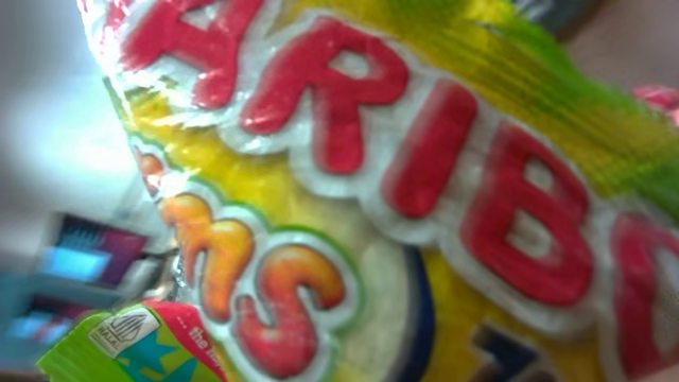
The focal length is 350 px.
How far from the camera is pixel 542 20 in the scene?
414 millimetres

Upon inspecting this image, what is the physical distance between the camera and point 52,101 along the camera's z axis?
78.69 inches

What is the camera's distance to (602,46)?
0.373 m

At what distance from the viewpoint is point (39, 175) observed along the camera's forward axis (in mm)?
2213

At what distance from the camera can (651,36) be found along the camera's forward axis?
0.337 meters

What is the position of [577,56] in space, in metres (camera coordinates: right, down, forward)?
(0.278, -0.153, 0.392)

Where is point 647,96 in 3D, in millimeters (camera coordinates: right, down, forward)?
(285, -86, 312)

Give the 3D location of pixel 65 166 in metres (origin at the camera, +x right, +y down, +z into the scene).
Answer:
(-1.746, -0.152, 2.195)

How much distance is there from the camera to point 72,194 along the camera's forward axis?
2.284 m

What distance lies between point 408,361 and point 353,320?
0.010m

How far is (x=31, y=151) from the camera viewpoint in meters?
2.134

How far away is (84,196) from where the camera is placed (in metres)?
2.290

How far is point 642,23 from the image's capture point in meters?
0.349

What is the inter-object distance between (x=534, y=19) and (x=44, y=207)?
2.949 metres
